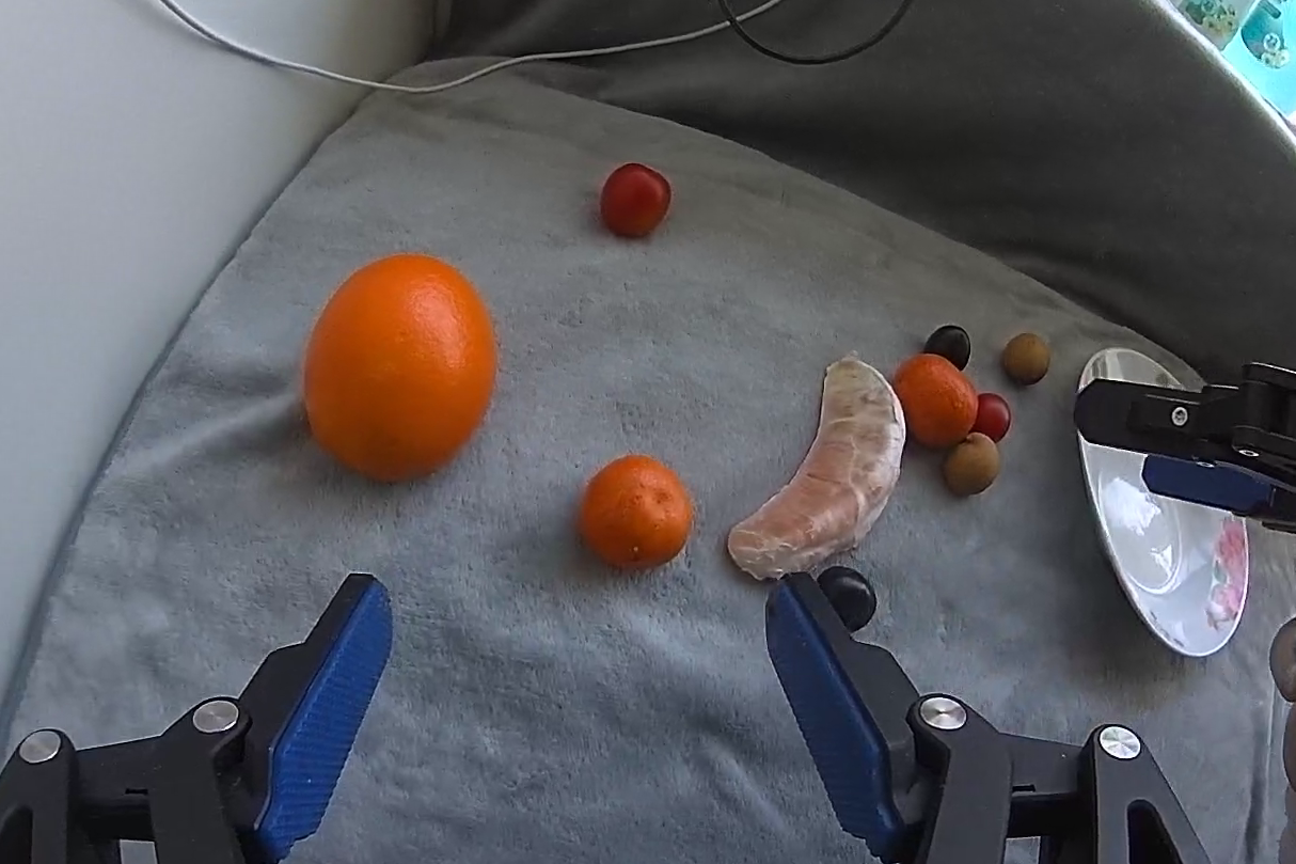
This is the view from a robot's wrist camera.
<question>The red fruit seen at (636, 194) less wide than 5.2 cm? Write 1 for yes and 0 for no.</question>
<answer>1</answer>
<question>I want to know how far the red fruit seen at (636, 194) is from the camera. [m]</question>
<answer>0.276</answer>
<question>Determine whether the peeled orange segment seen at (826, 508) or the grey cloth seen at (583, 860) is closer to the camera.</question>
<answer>grey cloth</answer>
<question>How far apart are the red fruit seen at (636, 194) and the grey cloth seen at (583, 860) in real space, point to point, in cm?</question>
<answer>25.8</answer>
